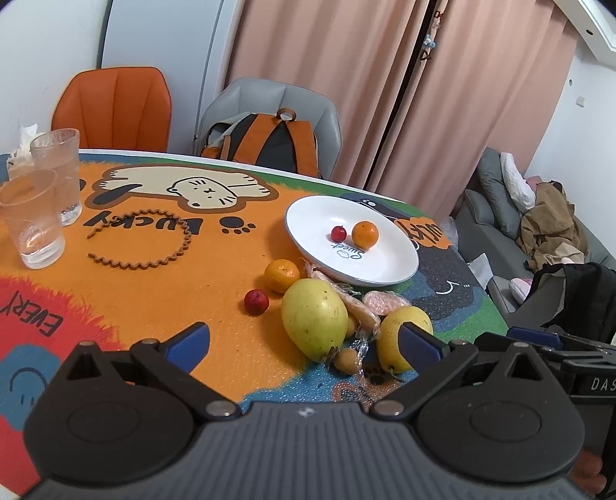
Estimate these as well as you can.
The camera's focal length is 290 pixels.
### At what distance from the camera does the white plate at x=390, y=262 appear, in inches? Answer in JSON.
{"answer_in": 16.9}

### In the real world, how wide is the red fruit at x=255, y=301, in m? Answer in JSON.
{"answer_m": 0.026}

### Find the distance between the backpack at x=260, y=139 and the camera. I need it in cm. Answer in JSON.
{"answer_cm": 79.8}

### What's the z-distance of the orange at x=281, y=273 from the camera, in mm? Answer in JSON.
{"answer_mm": 315}

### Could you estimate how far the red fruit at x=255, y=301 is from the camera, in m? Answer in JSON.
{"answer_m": 0.290}

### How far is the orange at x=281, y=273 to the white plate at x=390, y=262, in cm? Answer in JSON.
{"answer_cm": 19.5}

